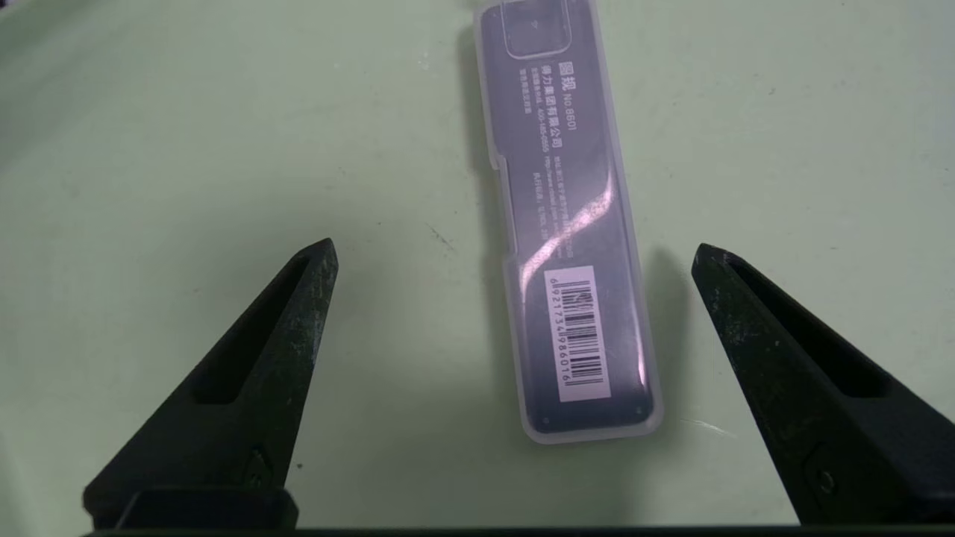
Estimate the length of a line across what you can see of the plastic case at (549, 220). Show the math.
Real size ≈ 3.3 cm
Edges: (506, 226), (630, 210)
Size in the image = √((630 - 506)² + (226 - 210)²) = 125 px
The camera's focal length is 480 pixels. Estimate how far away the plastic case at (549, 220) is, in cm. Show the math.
Distance = focal length · real size / size in the image = 480 · 3.3 / 125 = 12.7 cm
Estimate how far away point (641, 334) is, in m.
0.12
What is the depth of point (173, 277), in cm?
15.4
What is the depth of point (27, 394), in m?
0.15
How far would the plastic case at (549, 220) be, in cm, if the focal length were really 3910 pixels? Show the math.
Distance = focal length · real size / size in the image = 3910 · 3.3 / 125 = 103.2 cm
